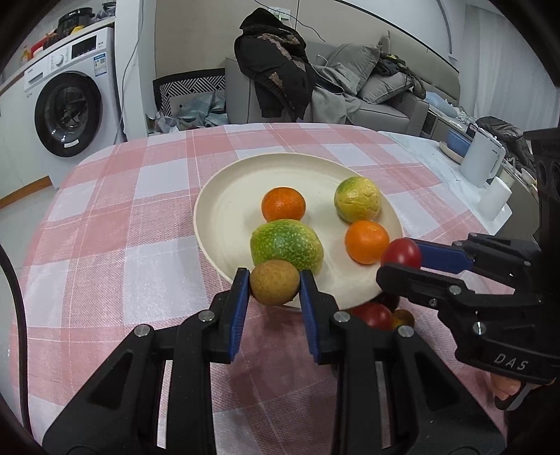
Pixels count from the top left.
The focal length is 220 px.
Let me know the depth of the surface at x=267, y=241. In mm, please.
Somewhere near 133 mm.
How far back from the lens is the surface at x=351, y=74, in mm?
I'd say 1039 mm.
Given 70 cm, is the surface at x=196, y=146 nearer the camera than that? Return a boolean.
True
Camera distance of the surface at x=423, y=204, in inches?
Close to 10.3 in.
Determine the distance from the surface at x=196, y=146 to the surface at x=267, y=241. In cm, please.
Roughly 24.6 cm in a straight line.
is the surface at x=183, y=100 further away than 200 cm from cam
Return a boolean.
False
